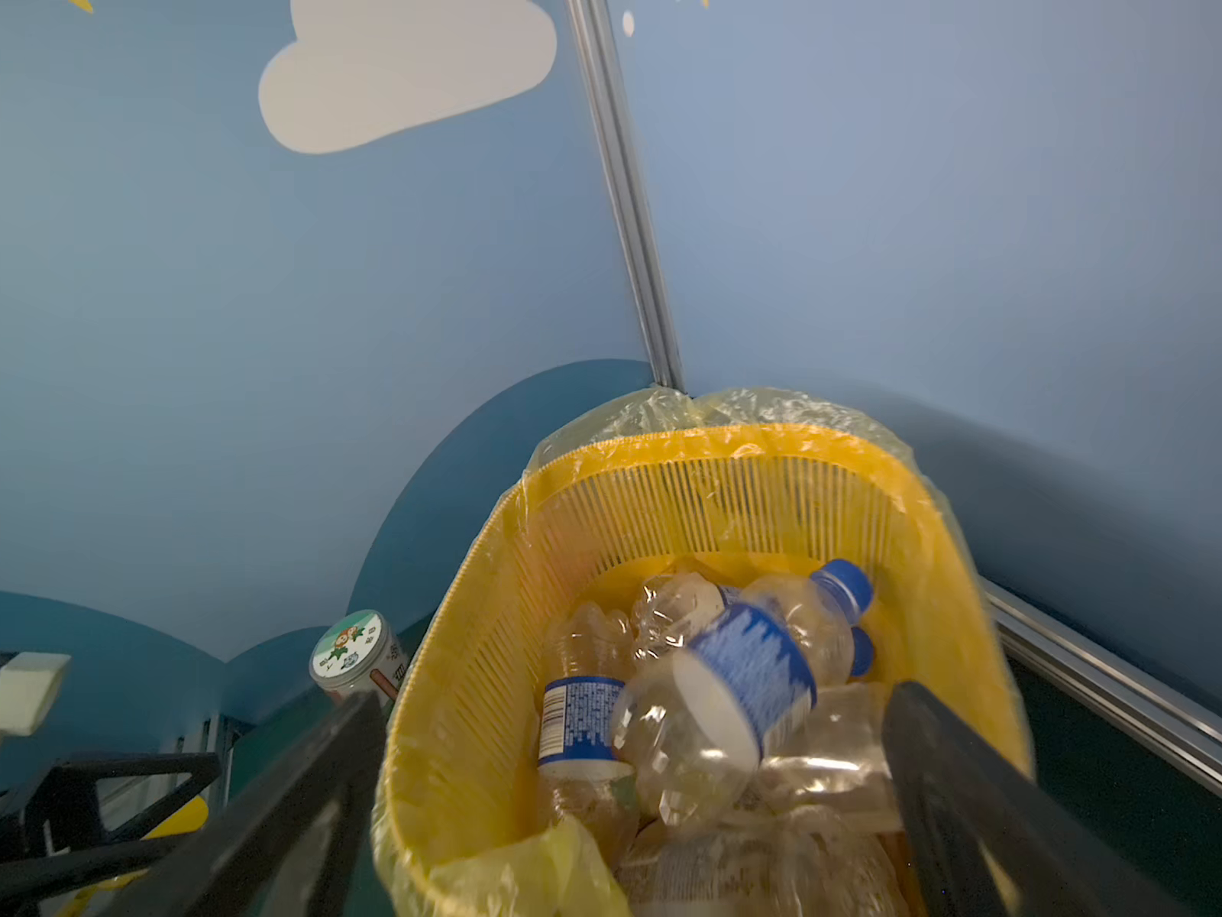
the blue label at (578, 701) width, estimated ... 41 mm.
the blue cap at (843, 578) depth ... 301 mm.
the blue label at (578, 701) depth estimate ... 307 mm.
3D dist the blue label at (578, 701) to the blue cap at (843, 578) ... 171 mm.
